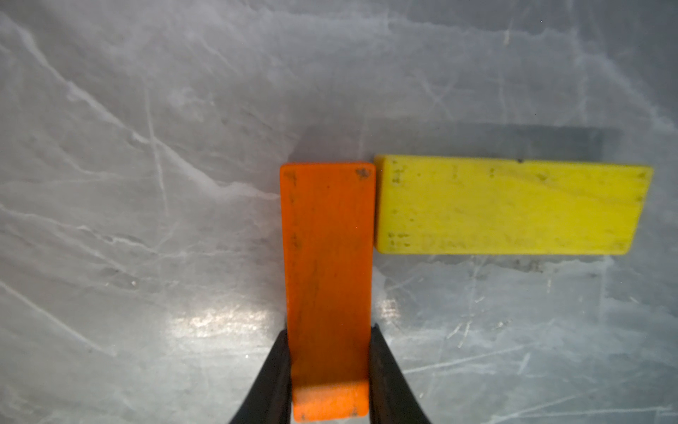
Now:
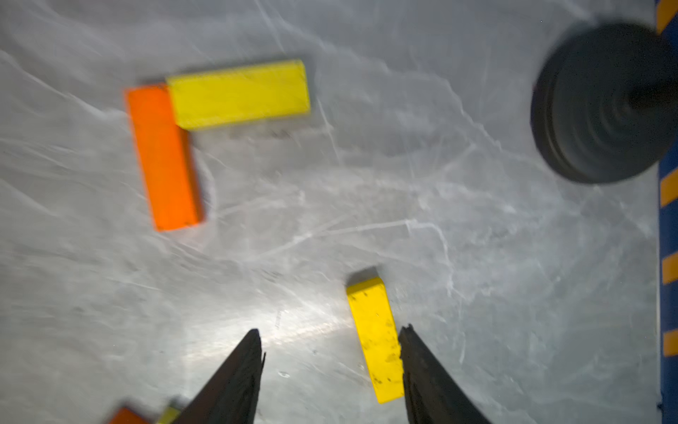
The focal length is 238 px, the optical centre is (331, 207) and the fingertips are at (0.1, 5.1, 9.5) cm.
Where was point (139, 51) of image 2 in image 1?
[313, 72]
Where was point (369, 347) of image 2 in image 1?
out of view
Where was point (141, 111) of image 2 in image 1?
[306, 210]
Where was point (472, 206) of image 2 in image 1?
out of view
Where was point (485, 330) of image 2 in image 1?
out of view
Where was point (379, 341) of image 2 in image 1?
out of view
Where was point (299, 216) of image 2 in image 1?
[510, 389]
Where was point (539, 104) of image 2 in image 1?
out of view
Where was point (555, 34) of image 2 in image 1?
out of view
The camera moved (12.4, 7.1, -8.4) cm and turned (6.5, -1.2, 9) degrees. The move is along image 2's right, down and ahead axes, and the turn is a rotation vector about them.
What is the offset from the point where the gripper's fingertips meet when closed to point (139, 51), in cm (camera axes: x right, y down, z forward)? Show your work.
Match in image 1: (313, 72)
Lens distortion: small
With the camera's turn undone = (313, 72) rotated by (-6.5, 1.2, -9) degrees = (301, 110)
Disparity in x = 301 - 139 = 162 px
Pixels from centre = 301 - 331 = -30 px
Depth = (focal length × move right - pixels from centre × move ahead) / disparity = (238 × 12.4 - (-30) × (-8.4)) / 162 = (2951.2 - 252) / 162 = 2699.2 / 162 = 16.7 cm
Right of the camera ≈ -13.5 cm
Down from the camera ≈ -10.2 cm
From the fingertips = (right, down, depth) - fingertips = (-13.5, -10.2, 16.7) - (0.1, 5.1, 9.5) = (-13.6, -15.3, 7.2) cm
Between the fingers? no
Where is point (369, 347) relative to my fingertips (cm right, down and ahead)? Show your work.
Match in image 1: out of view, so can't triangulate
Depth ≈ 18.7 cm
Right of the camera ≈ 2.9 cm
Down from the camera ≈ 10.3 cm
From the fingertips = (right, down, depth) - fingertips = (2.9, 10.3, 18.7) - (0.1, 5.1, 9.5) = (2.8, 5.2, 9.2) cm
Between the fingers? no
